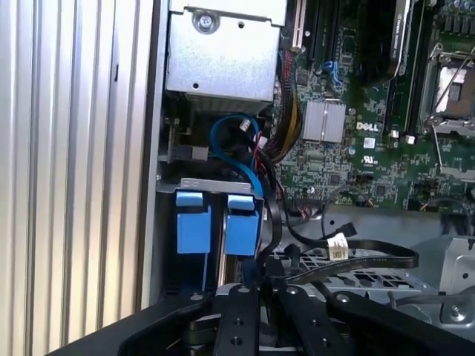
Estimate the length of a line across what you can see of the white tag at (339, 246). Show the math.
Actual size ≈ 1.4 cm
Edge pixels: (328, 247), (347, 246)
Apparent size = √((347 - 328)² + (247 - 246)²) = 19 px
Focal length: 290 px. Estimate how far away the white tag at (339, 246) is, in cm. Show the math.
Depth = focal length · actual size / apparent size = 290 · 1.4 / 19 = 21.4 cm
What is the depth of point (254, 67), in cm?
16.9
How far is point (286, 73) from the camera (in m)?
0.239
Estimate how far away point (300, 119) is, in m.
0.247
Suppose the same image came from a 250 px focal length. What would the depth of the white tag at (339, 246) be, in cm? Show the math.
Depth = focal length · actual size / apparent size = 250 · 1.4 / 19 = 18.4 cm
